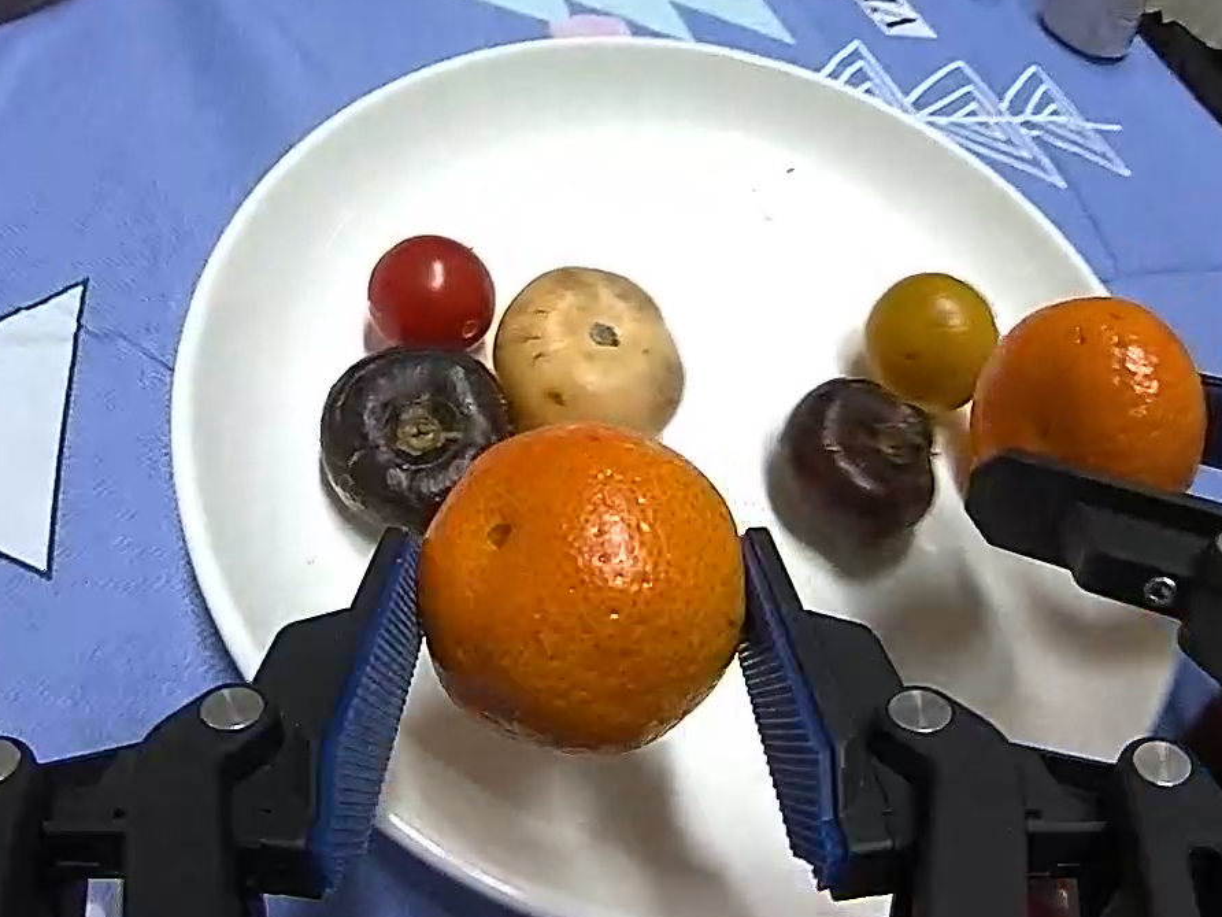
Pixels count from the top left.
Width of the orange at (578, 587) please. 0.043 m
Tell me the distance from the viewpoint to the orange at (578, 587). 0.097 m
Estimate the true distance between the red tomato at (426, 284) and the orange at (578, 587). 0.109 m
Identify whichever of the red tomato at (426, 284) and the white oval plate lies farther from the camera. the white oval plate
